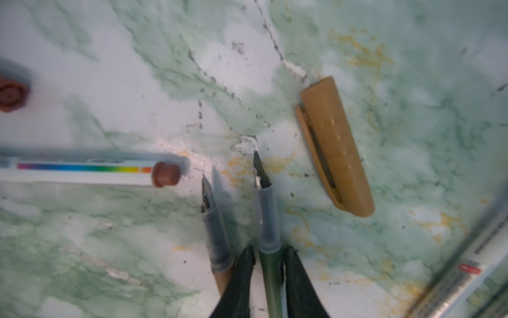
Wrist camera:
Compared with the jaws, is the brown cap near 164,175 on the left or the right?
Left

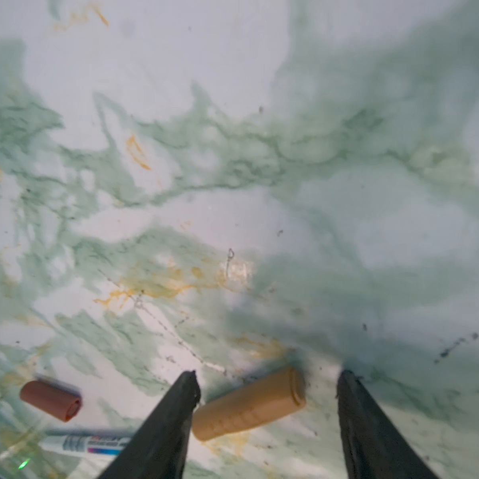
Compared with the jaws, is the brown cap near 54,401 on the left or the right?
Left

